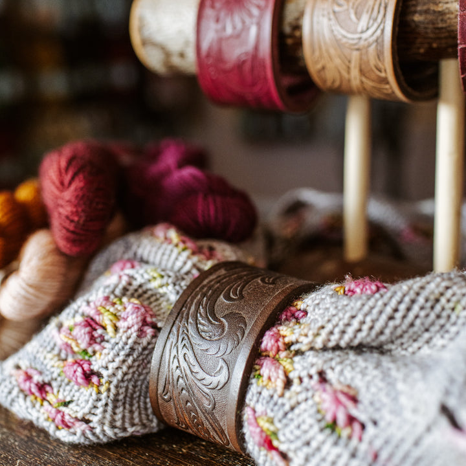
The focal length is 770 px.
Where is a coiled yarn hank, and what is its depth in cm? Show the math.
Location: (186, 194)
Opposite edges: (129, 167), (254, 228)
Apparent span = sqrt((254 - 129)^2 + (228 - 167)^2) = 139 px
True span ≈ 8.7 cm
Distance = focal length * true span / apparent span = 770 * 8.7 / 139 = 48.2 cm
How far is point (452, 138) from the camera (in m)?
0.47
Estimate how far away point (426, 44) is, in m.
0.43
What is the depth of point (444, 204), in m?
0.48
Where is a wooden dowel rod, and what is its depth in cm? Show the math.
Location: (449, 167)
Opposite edges: (445, 270), (451, 59)
Apparent span = sqrt((451 - 445)^2 + (270 - 59)^2) = 211 px
True span ≈ 13.1 cm
Distance = focal length * true span / apparent span = 770 * 13.1 / 211 = 47.8 cm
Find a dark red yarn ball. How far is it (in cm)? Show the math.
Location: (79, 194)
Opposite edges: (76, 255), (81, 141)
Apparent span = sqrt((81 - 76)^2 + (255 - 141)^2) = 114 px
True span ≈ 6.5 cm
Distance = focal length * true span / apparent span = 770 * 6.5 / 114 = 43.9 cm
